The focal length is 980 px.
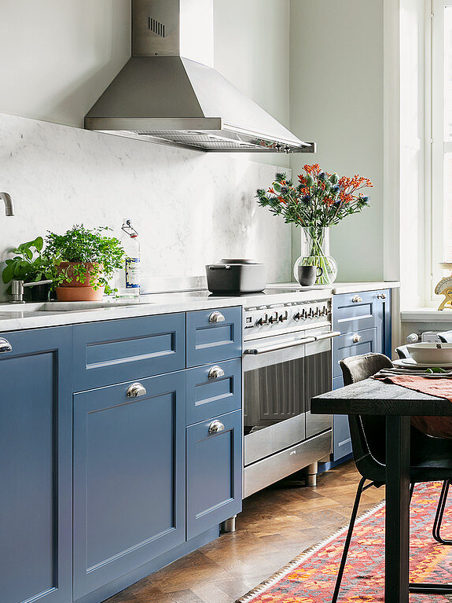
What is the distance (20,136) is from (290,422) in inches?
71.5

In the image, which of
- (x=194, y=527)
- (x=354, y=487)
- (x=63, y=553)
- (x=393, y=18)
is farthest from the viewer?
(x=393, y=18)

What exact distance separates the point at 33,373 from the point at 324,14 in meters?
4.08

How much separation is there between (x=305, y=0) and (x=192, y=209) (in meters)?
2.02

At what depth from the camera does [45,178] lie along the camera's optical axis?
12.0 feet

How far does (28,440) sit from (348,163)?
380cm

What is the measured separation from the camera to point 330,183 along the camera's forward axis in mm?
5326

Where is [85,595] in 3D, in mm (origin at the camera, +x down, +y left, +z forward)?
(888, 425, 3017)

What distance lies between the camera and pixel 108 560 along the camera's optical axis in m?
3.08

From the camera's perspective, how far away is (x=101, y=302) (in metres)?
3.45

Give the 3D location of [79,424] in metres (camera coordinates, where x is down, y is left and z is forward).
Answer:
(0.36, 0.43, 2.91)

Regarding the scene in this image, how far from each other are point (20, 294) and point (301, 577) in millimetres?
1379

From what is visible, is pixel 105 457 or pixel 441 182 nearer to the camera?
pixel 105 457

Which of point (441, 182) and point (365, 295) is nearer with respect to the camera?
point (365, 295)

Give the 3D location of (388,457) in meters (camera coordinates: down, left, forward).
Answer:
(0.41, -0.43, 2.58)

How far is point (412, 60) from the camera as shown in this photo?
6.33 metres

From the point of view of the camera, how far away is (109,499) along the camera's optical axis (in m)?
3.07

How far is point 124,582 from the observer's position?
3302 mm

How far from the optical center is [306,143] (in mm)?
5049

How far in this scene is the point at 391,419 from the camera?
101 inches

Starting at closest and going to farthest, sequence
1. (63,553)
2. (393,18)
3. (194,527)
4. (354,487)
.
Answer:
(63,553) → (194,527) → (354,487) → (393,18)

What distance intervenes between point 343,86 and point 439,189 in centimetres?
103

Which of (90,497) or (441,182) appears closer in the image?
(90,497)
